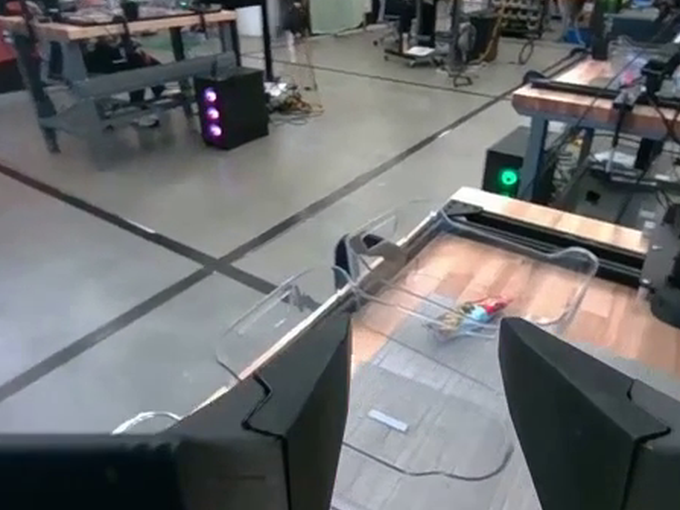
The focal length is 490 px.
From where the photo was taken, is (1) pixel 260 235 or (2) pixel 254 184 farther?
(2) pixel 254 184

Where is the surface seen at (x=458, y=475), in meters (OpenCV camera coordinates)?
(0.106, 0.196, 0.428)

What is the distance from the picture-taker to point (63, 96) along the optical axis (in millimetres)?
3810

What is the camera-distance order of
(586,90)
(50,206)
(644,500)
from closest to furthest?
(644,500)
(586,90)
(50,206)

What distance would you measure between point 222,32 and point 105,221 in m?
2.184

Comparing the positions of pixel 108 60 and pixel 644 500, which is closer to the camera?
pixel 644 500

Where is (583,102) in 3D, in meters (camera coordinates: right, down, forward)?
(0.880, -0.551, 1.696)

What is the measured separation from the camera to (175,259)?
260.1cm

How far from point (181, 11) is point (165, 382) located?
2.850m

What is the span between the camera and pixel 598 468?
2.60 inches

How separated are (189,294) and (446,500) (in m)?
2.089

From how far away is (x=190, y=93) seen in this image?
4183mm

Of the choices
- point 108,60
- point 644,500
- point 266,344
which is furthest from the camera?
point 108,60

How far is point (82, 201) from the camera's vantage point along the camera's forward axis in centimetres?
321.9

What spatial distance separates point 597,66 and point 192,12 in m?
2.813

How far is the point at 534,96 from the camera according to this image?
5.782 ft

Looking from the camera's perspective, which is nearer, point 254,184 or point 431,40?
point 254,184

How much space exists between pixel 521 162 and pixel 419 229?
185.5 centimetres

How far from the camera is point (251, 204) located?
3.140m

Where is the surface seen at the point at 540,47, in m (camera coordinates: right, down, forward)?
(2.826, -2.917, 6.661)

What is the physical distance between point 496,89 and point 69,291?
4.895 meters

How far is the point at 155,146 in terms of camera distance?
4.069m

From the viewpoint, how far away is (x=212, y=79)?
371.8 centimetres
